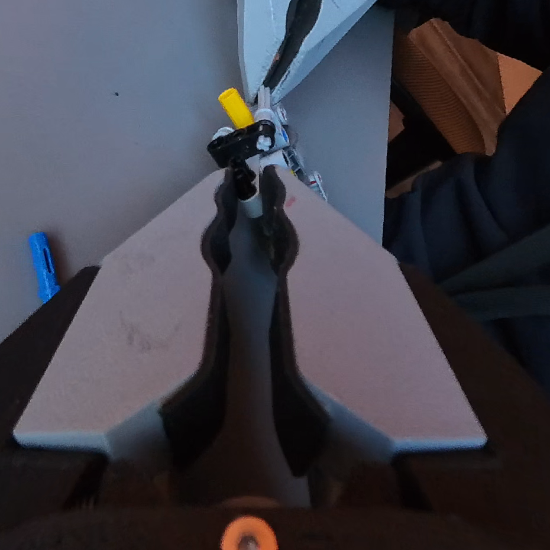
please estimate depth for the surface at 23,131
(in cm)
13.2 cm
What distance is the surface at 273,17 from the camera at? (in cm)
16.0 cm
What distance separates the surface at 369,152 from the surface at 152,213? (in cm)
17.0 cm
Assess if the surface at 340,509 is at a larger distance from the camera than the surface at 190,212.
No
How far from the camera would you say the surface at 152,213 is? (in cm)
15.8 cm
